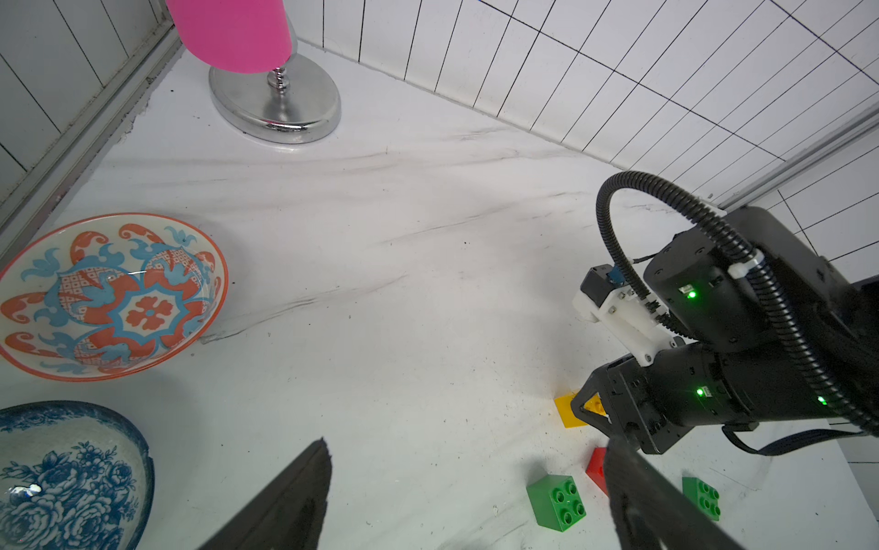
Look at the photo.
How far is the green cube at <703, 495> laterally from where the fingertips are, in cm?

right 29.0

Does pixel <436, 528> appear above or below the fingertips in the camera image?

below

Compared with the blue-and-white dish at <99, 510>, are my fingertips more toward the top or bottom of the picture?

top

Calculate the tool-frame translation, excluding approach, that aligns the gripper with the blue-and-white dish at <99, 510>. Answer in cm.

left 23.1 / down 12.8

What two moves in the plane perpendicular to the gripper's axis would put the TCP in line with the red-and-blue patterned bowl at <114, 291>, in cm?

left 27.1 / down 3.3

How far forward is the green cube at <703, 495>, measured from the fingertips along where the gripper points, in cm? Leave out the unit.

15.1

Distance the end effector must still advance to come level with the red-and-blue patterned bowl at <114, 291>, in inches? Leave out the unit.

6.0

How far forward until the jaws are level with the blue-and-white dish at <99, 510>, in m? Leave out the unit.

0.053

